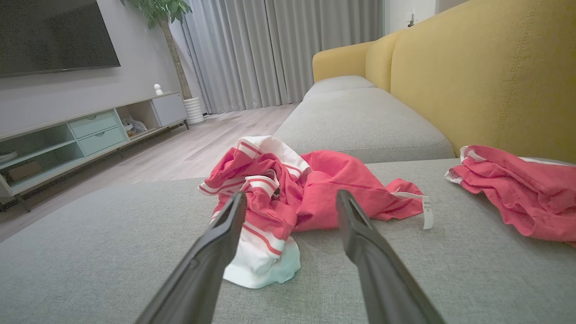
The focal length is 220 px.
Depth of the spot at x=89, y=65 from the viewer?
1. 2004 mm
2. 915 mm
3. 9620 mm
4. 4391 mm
1. 2004 mm
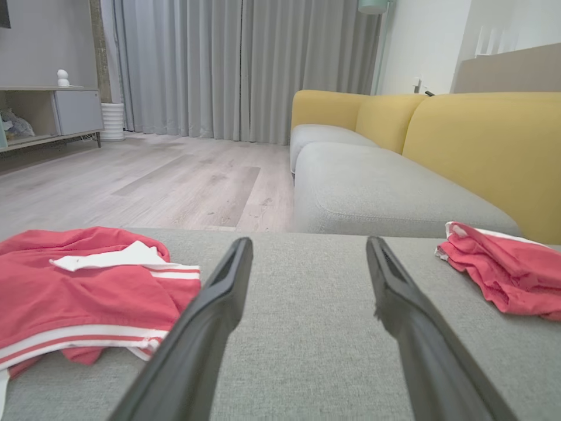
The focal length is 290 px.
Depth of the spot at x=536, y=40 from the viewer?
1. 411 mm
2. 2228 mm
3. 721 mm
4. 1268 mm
4. 1268 mm
